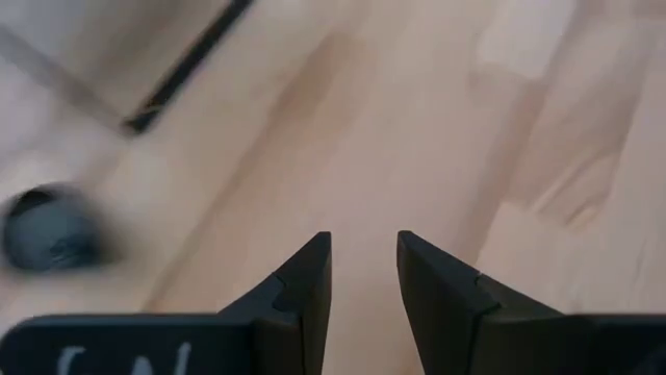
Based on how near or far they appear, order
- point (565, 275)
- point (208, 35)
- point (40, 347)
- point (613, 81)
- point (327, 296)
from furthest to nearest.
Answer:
point (208, 35) > point (613, 81) > point (565, 275) > point (327, 296) > point (40, 347)

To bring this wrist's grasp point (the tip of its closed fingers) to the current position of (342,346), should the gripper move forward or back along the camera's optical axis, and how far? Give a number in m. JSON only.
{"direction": "forward", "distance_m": 0.048}

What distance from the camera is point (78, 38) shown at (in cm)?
23.7

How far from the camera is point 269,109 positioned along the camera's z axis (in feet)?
0.67

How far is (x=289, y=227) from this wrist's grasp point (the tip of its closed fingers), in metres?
0.08

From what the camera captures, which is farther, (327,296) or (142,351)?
(327,296)

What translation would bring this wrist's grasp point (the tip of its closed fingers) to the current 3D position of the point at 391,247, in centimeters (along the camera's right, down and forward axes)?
(1.9, 1.0, 6.2)

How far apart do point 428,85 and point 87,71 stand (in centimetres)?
22.6

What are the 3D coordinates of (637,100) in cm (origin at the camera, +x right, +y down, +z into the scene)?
(17.1, -5.1, 18.9)

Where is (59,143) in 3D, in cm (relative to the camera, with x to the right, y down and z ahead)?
(-17.2, -3.0, 20.8)

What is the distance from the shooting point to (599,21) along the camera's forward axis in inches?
8.23

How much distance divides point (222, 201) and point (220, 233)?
18 mm

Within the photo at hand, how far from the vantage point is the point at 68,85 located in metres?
0.22

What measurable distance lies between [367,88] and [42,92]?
21.7cm

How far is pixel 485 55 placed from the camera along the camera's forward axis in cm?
20.6

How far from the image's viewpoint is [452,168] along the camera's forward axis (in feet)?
0.60

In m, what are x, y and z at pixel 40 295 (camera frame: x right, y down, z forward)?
(-0.156, 0.055, 0.176)

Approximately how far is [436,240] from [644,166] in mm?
118

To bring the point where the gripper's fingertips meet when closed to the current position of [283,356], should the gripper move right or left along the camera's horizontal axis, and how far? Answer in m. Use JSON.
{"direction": "left", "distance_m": 0.018}

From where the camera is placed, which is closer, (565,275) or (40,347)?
(40,347)

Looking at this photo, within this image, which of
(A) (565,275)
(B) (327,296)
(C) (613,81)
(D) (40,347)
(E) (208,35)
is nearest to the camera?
(D) (40,347)

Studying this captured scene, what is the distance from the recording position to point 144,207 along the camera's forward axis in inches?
7.46

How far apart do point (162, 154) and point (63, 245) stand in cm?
6.8

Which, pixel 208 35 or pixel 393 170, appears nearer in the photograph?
pixel 393 170

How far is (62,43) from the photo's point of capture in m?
0.24

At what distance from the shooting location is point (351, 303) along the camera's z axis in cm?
16.4

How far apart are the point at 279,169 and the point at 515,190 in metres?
0.13
